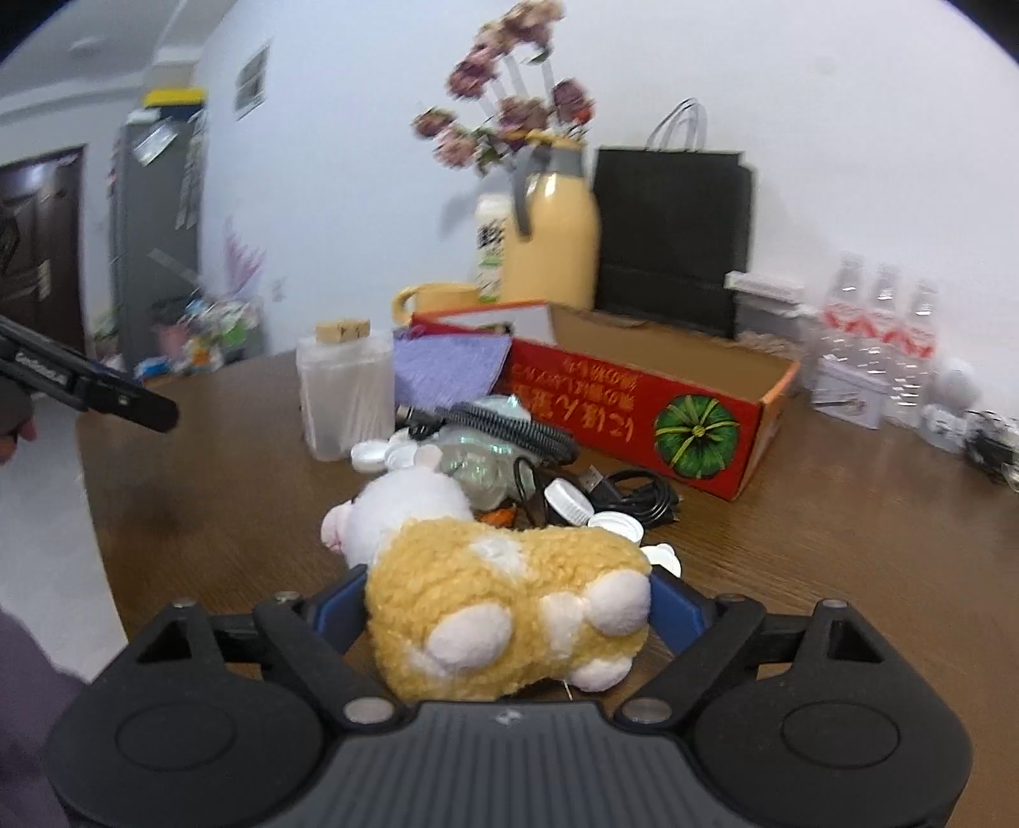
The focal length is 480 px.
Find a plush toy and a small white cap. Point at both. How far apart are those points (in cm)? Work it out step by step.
Plush toy: at (476, 611), depth ≈ 10.1 cm
Small white cap: at (564, 495), depth ≈ 24.6 cm
Difference across the image ≈ 3.9 cm
Depth difference = 24.6 - 10.1 = 14.5 cm
Distance = √(difference across the image² + depth difference²) = √(3.9² + 14.5²) = 15.0 cm
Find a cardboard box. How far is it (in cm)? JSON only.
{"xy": [688, 406], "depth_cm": 29.0}
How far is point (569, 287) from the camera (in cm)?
61.2
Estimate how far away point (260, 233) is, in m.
1.596
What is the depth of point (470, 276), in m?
1.007
